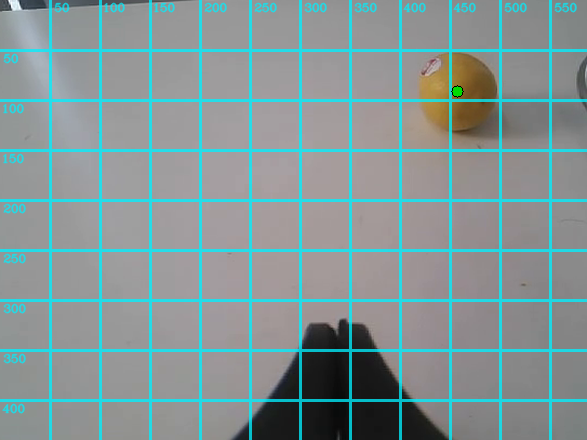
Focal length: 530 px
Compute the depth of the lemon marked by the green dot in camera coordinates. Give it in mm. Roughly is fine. 382
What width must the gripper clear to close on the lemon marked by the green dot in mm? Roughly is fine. 56
